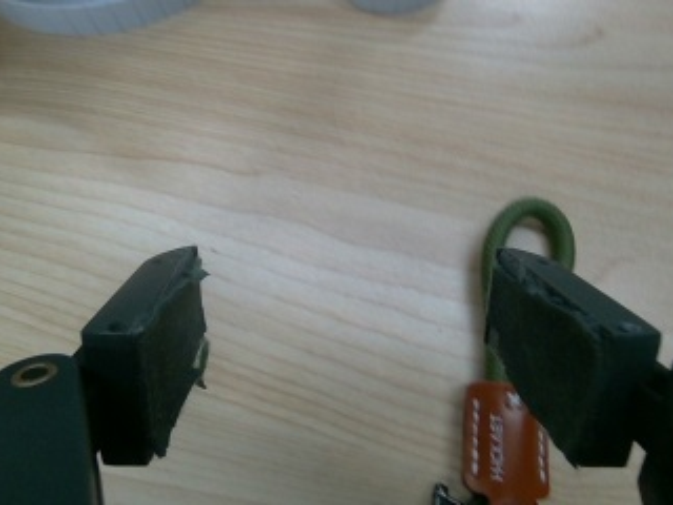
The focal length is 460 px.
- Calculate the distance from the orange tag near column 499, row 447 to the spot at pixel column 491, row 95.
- roughly 13.0 centimetres
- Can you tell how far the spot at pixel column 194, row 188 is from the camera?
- roughly 17.5 centimetres
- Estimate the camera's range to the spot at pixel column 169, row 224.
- roughly 17.1 centimetres
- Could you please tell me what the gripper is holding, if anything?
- The gripper isn't holding anything between its open fingers.
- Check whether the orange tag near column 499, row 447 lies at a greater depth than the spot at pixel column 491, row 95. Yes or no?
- no
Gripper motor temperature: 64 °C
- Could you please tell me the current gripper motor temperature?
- The gripper motor temperature is 64 °C.
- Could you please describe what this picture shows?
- Two dark gripper fingers are open above a light wooden surface, with a green cord loop attached to an orange-red tag on the right and parts of greyish objects at the top edge.
